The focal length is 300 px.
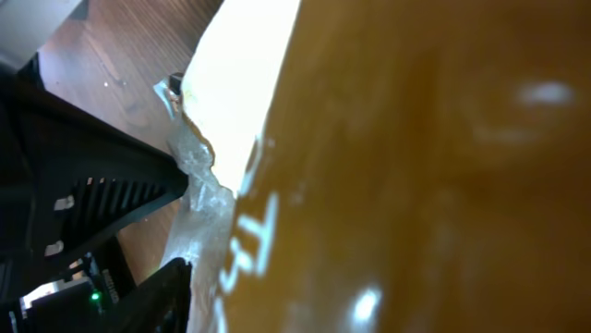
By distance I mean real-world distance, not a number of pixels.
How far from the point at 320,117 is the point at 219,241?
0.081m

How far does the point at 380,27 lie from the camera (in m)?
0.102

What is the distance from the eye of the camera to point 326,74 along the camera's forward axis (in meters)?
0.118

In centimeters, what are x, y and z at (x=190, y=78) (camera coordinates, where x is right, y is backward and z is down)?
(-5.8, -16.9, -4.9)

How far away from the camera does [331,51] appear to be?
4.55 inches

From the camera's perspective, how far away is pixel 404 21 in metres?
0.097

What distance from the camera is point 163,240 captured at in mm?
253

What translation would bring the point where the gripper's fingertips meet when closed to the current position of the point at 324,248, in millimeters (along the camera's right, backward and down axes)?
(13, -24, -2)

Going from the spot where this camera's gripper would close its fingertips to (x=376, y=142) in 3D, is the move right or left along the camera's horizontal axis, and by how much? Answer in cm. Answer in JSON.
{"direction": "right", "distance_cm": 3.0}

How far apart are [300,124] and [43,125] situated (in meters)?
0.086

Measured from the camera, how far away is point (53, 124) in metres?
0.087

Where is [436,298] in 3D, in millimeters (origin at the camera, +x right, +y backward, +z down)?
(46, -95, 43)

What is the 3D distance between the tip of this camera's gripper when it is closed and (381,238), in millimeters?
35

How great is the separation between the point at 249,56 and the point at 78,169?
8.6 centimetres

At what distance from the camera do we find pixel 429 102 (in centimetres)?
9.5

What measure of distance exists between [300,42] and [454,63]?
0.061 metres

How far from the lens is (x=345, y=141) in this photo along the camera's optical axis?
11.4cm

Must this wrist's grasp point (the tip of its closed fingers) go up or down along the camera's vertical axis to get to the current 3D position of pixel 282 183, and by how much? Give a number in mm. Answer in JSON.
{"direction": "up", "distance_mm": 26}

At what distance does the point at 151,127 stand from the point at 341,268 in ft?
0.631

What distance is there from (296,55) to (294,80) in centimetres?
1.1

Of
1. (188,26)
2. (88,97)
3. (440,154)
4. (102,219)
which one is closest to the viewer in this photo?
(440,154)

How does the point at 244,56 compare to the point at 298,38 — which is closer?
the point at 298,38

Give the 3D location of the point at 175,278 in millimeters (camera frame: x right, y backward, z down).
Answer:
(-31, -79, 30)

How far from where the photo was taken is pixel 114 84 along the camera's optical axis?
288 millimetres

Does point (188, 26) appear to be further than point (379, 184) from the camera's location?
Yes

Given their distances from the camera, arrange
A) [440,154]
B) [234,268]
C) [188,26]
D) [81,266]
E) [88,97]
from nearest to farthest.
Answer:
1. [440,154]
2. [234,268]
3. [188,26]
4. [81,266]
5. [88,97]
